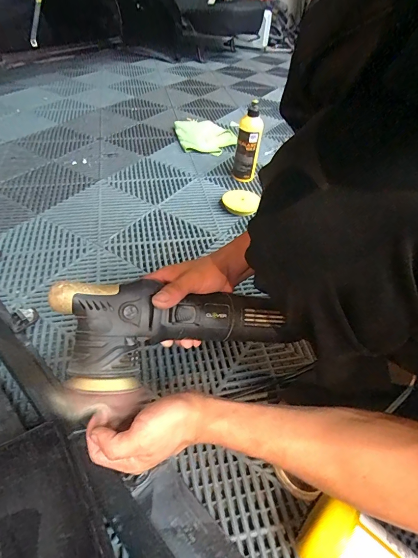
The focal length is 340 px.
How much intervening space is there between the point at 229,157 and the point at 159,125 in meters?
0.306

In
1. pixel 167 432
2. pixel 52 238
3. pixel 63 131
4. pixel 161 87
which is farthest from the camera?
pixel 161 87

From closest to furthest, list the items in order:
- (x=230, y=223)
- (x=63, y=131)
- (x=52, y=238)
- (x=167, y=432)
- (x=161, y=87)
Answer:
1. (x=167, y=432)
2. (x=52, y=238)
3. (x=230, y=223)
4. (x=63, y=131)
5. (x=161, y=87)

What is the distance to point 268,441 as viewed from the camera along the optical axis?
0.295m

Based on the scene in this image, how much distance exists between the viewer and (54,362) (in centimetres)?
55.4

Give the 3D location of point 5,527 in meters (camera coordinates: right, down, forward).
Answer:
(-0.178, 0.217, 0.299)

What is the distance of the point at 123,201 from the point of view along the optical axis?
0.874 meters

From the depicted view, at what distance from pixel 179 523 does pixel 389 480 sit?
0.885ft

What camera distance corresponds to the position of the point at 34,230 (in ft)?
2.555

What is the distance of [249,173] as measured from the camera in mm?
964

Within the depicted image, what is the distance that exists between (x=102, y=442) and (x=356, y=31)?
14.22 inches

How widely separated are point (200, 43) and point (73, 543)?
6.793 feet

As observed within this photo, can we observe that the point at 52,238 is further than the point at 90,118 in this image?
No

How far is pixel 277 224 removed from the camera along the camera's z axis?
0.201 m

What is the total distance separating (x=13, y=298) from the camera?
633 mm

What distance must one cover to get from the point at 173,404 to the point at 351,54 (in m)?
0.300

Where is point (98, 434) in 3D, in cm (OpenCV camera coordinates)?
(-10.0, 14.1, 31.1)

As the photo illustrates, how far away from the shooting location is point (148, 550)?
366 millimetres

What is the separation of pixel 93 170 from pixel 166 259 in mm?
416

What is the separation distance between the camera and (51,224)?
0.791 meters

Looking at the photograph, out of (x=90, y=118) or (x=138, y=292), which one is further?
(x=90, y=118)

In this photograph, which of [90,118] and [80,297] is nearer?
[80,297]

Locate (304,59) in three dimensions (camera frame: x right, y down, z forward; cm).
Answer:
(6.7, -15.5, 24.2)
